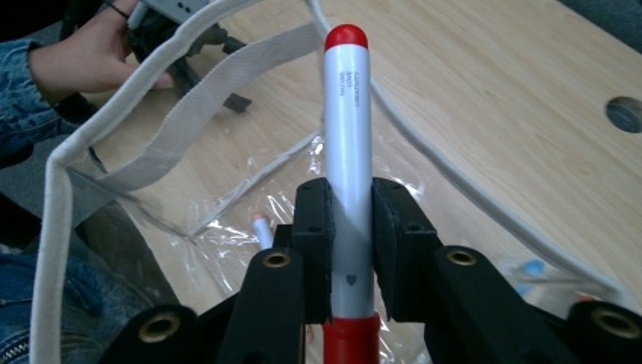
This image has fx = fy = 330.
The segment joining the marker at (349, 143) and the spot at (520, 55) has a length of 403 mm.
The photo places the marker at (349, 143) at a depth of 123 mm.
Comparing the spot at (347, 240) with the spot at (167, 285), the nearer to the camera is the spot at (347, 240).
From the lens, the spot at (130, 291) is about 369 mm away.
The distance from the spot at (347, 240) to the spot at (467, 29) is 432 mm.
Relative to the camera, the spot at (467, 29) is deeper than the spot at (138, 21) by 128 mm.
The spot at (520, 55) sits 412 mm from the camera.
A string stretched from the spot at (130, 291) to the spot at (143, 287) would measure 14 mm.
